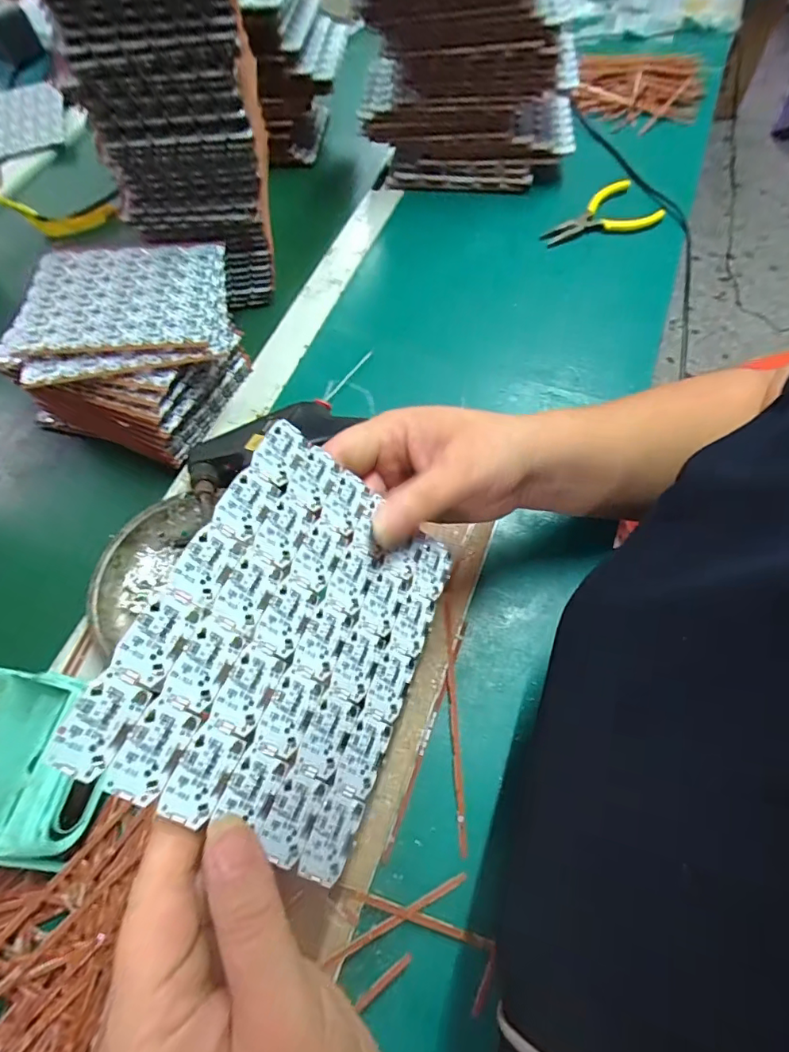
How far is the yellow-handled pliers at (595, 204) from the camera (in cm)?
53.8
